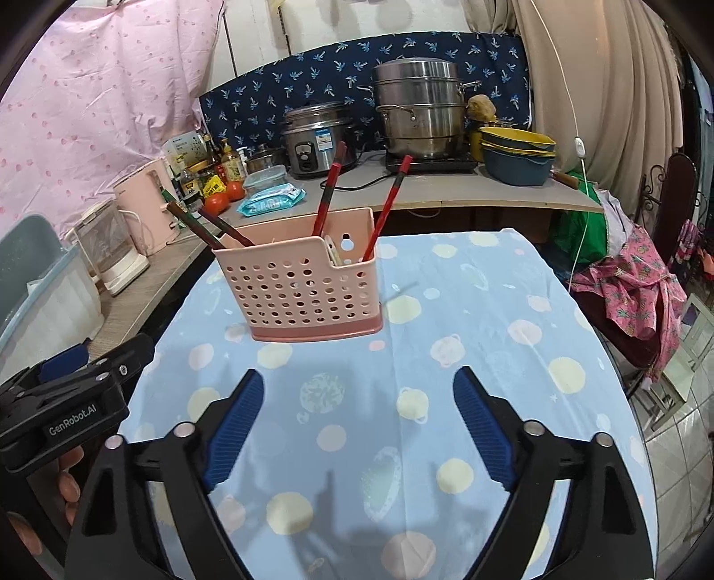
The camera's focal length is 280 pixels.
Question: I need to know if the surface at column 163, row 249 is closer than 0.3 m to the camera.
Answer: nope

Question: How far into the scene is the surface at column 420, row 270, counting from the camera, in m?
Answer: 0.437

